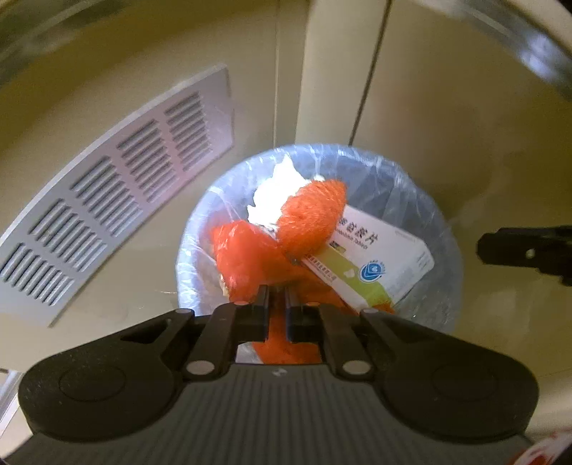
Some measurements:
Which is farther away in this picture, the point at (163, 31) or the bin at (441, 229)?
the bin at (441, 229)
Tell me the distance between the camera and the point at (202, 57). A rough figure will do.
14 centimetres
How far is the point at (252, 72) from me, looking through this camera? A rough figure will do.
19 centimetres
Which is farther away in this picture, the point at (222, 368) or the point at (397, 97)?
the point at (397, 97)
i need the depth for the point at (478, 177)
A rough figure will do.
19 centimetres
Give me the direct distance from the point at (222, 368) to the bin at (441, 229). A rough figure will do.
23 centimetres
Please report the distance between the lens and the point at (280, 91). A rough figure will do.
24 centimetres
